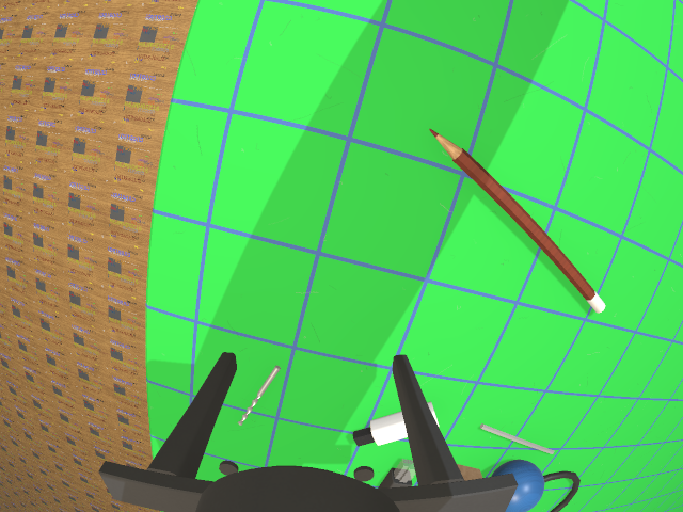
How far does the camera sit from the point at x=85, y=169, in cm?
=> Approximately 85.6 cm
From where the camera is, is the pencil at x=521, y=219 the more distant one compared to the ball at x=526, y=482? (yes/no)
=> No
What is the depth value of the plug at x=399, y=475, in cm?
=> Approximately 21.4 cm
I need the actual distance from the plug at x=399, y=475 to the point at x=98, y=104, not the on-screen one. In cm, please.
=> Approximately 106.5 cm
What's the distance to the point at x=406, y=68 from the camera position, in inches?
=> Approximately 5.8 in
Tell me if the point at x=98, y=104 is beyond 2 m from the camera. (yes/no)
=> No
